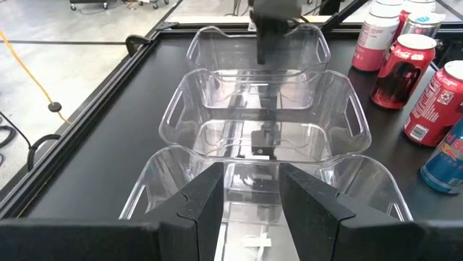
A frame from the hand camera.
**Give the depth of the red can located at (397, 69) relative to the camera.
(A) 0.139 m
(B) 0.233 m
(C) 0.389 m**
C

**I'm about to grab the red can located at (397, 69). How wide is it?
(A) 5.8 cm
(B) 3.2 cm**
A

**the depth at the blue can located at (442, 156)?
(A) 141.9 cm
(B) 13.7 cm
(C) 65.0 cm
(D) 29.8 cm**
D

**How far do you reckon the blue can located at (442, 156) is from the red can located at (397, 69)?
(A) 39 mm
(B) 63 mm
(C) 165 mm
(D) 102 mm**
C

